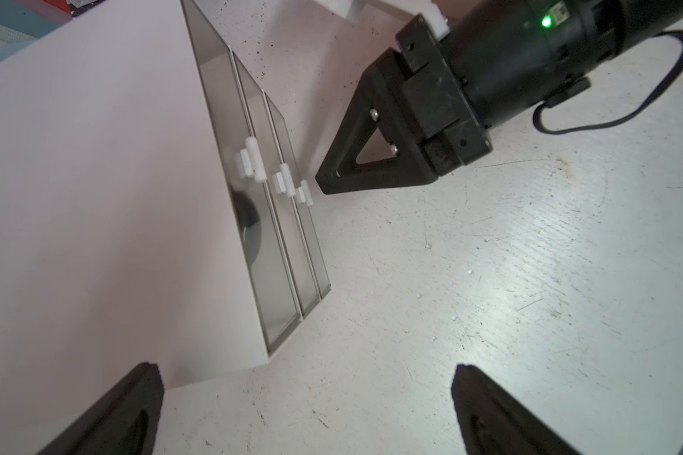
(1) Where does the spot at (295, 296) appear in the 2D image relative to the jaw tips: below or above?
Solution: above
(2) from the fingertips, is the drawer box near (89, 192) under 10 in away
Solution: yes
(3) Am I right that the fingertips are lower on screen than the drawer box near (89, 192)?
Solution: yes
